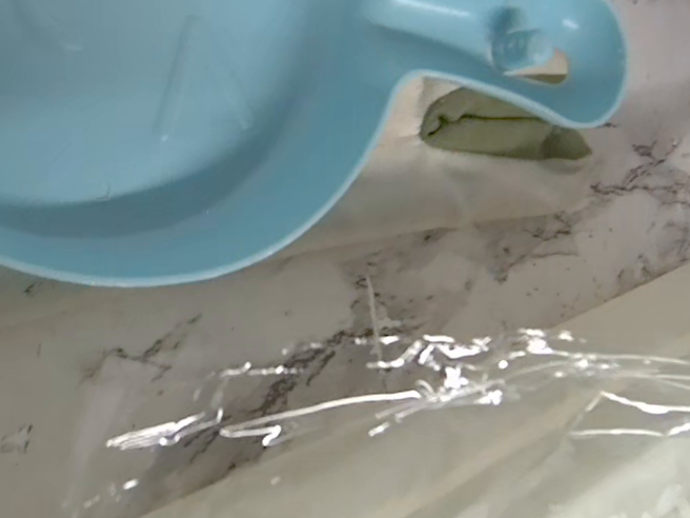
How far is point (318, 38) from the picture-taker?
182 millimetres

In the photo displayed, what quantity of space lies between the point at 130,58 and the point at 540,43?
113 millimetres

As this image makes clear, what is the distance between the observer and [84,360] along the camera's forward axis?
0.171 m

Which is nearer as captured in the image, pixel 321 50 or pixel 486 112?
pixel 321 50

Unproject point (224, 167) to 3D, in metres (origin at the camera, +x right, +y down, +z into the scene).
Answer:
(-0.031, -0.021, 0.177)

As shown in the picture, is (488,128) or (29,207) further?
(488,128)

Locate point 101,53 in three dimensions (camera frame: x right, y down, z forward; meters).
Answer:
(-0.057, -0.045, 0.156)

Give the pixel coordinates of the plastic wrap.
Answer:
(485, 418)

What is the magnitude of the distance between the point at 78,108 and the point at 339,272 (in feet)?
0.319

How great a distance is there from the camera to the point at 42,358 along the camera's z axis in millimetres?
163

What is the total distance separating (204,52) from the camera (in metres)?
0.170

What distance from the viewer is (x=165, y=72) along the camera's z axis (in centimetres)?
16.6

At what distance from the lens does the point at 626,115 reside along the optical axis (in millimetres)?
322

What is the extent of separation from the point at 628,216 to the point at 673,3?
9.8 cm

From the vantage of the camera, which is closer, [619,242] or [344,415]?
[344,415]

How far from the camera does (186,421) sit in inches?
7.51

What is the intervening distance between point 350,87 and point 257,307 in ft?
0.209

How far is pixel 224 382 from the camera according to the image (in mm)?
198
